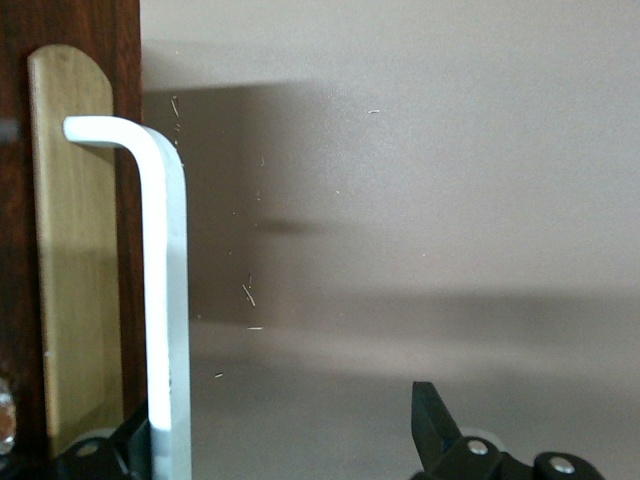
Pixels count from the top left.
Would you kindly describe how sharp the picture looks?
Slightly soft and a little grainy.
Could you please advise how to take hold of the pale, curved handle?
Grip it around its long straight section and pull gently, keeping the fingers clear of the panel behind it.
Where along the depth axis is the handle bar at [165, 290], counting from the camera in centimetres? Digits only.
11.0
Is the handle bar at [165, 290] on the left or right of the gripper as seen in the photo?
left
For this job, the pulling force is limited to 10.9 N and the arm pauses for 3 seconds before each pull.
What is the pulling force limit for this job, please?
The pulling force is limited to 10.9 N.
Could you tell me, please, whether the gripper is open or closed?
The gripper is open, with its black fingers well apart.
